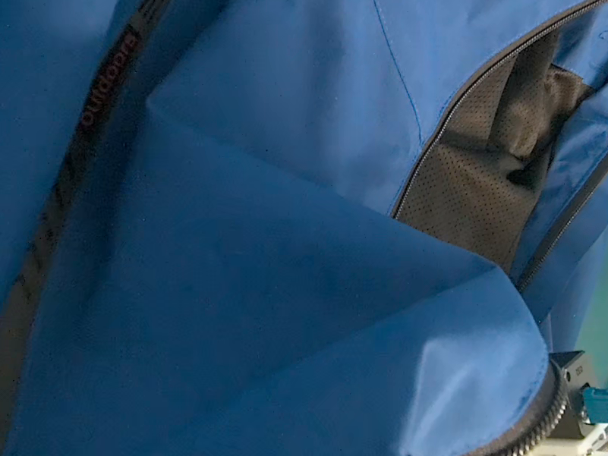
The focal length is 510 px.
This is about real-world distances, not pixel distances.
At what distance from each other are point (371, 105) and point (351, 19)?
3.7 cm

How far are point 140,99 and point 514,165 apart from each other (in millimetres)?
229

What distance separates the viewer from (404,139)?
24.3cm

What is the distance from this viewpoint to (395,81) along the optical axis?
22.8cm

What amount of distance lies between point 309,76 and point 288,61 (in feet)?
0.034

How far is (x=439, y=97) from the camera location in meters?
0.248

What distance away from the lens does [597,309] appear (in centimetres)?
48.2

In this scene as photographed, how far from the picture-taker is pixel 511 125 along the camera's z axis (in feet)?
0.960

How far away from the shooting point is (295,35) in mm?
194

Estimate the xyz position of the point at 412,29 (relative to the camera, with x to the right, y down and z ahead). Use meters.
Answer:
(0.050, -0.084, 0.221)

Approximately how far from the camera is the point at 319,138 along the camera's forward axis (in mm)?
209

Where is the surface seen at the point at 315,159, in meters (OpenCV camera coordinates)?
(0.006, -0.026, 0.210)

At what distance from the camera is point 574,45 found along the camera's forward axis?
0.294 metres

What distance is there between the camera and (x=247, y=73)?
0.612 feet

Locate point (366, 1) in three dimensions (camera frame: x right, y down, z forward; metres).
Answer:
(0.027, -0.089, 0.205)
